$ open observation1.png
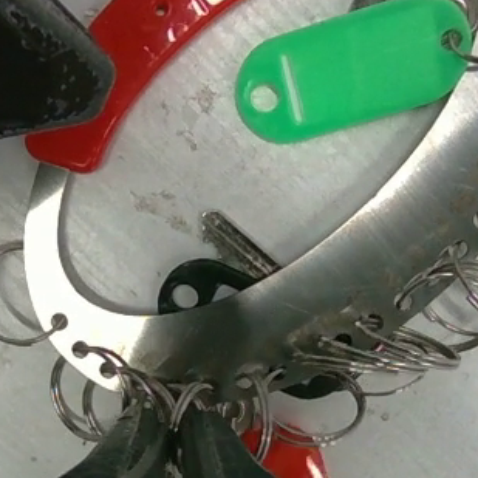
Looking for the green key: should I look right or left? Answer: right
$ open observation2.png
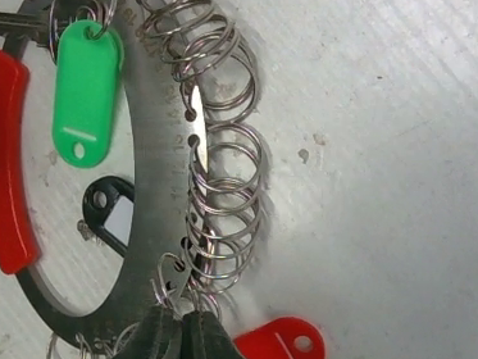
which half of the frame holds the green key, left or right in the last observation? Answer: left
